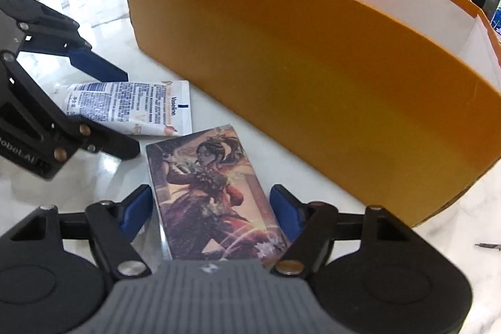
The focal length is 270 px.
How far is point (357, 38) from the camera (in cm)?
10.0
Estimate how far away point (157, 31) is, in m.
0.217
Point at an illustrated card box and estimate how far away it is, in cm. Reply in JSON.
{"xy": [216, 200], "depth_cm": 11.9}
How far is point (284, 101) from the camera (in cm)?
16.2
